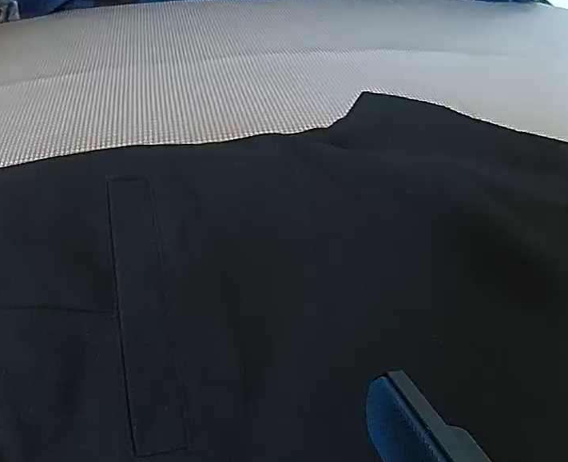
Operator: What's the z-distance of the point at (539, 399) from the camera? (Unit: millimeters)
Robot: Approximately 172 mm.
Operator: Work out how far the point at (50, 102) is from the camera's viewpoint. (Unit: millimeters)
Robot: Depth: 312 mm.
Operator: Report the depth value at the point at (418, 228). (Unit: millimeters)
Robot: Roughly 219 mm.
